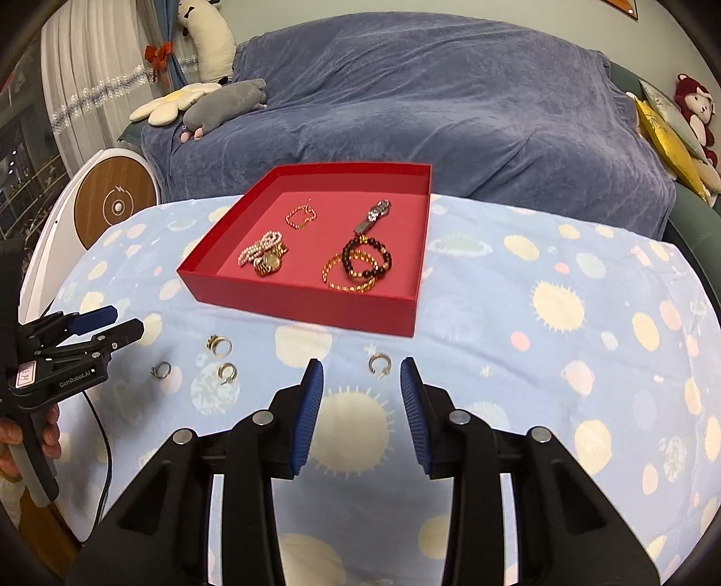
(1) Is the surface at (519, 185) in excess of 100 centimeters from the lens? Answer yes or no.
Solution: No.
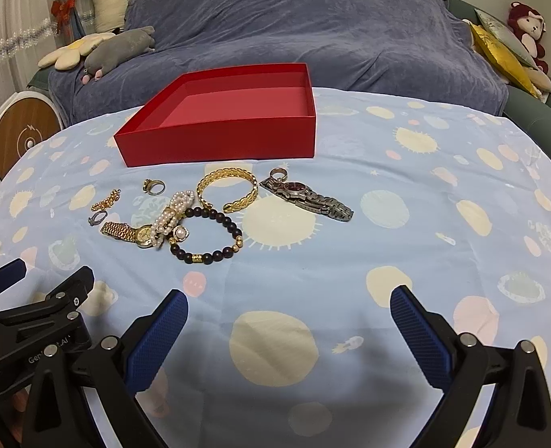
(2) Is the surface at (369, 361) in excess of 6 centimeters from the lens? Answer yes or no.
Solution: Yes.
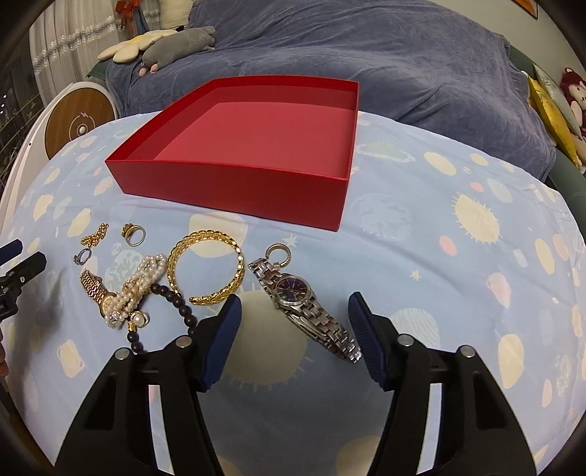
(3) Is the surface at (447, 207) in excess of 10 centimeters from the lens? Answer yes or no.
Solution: Yes.
